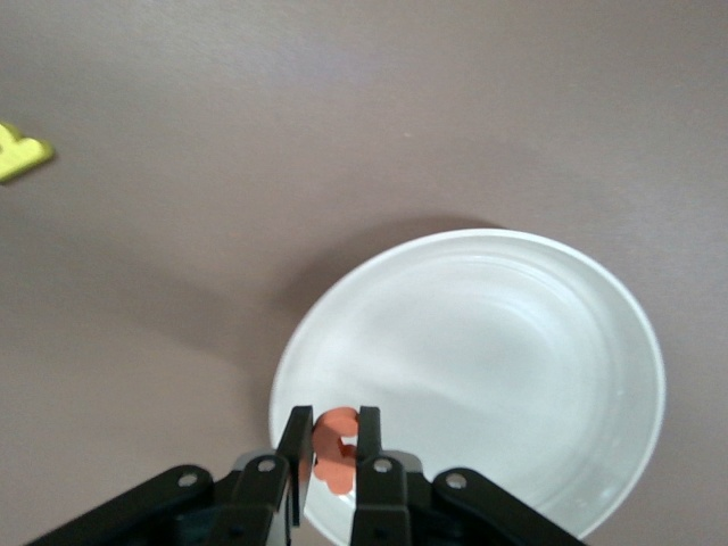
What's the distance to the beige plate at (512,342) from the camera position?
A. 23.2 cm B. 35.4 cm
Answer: A.
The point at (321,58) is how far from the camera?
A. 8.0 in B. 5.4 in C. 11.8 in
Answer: A.
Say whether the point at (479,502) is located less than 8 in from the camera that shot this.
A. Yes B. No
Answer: A.
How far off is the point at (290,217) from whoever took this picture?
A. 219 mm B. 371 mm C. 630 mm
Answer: A.
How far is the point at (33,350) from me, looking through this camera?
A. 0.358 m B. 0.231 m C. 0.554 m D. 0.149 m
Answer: B.
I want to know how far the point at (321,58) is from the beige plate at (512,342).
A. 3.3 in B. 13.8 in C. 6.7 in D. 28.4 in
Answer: C.
